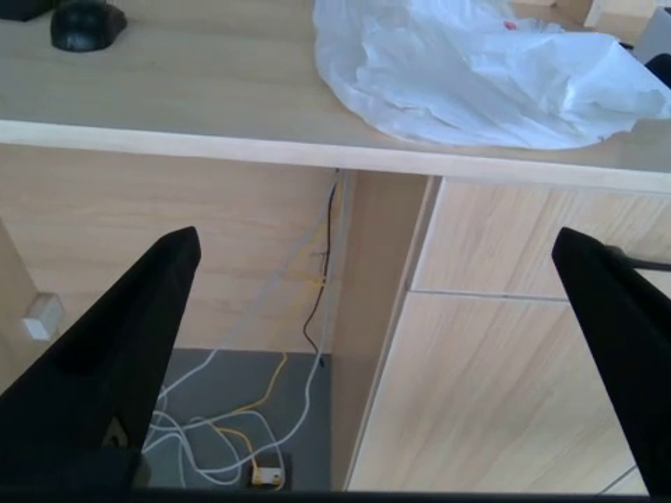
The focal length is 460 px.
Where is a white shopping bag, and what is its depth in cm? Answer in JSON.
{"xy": [487, 70], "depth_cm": 27.0}
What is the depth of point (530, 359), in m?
0.500
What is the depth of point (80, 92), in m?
0.347
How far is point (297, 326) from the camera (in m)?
1.174
